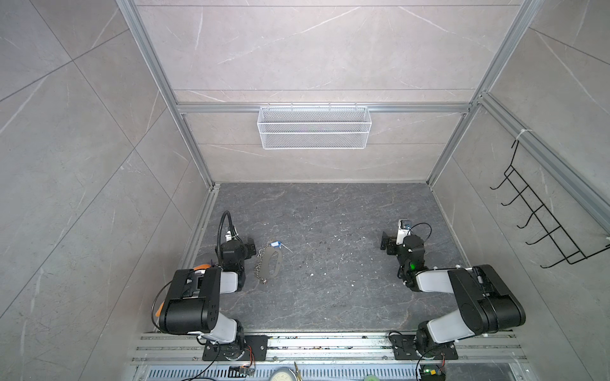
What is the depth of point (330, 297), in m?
0.858
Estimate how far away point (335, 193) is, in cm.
118.8
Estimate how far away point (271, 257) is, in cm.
95.6
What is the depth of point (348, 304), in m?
0.841
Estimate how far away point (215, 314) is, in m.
0.482
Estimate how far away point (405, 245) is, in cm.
73.5
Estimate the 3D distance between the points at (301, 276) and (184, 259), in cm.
52.5
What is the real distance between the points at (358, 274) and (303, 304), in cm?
24.1
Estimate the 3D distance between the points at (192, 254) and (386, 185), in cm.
98.8
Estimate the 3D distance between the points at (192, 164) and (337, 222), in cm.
74.0
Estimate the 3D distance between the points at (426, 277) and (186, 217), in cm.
96.9
